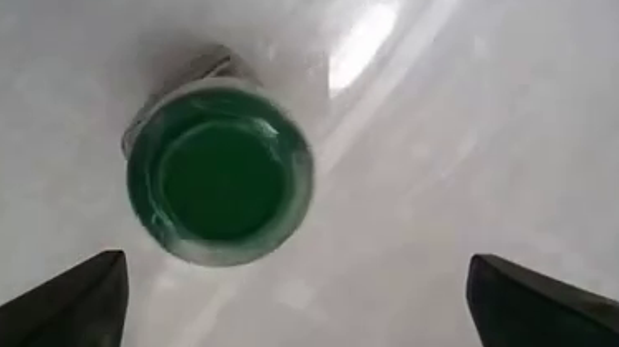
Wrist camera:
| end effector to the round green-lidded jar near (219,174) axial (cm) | 3.4 |
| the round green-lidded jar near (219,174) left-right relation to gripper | left |
